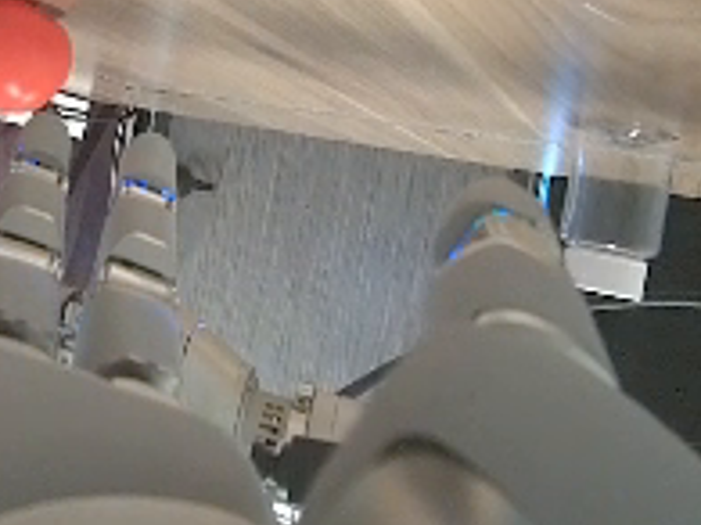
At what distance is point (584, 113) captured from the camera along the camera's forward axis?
0.415 meters

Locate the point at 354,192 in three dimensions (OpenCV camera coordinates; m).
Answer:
(-0.006, -0.127, 1.574)

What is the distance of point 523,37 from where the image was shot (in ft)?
0.938

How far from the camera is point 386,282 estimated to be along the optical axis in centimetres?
157.9

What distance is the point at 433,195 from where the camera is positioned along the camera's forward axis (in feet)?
5.031

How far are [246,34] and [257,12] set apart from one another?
0.045 meters

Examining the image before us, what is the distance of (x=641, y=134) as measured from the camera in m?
0.431

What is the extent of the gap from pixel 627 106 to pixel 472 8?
14.0 cm

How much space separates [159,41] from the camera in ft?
1.327

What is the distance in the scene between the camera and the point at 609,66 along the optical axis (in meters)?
0.310

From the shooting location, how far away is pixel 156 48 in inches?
16.93

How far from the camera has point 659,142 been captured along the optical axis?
1.457 ft

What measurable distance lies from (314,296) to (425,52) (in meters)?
1.304

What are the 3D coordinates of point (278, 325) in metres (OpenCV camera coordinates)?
(-0.158, 0.115, 1.653)

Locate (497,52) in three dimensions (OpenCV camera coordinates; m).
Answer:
(0.051, -0.073, 0.314)
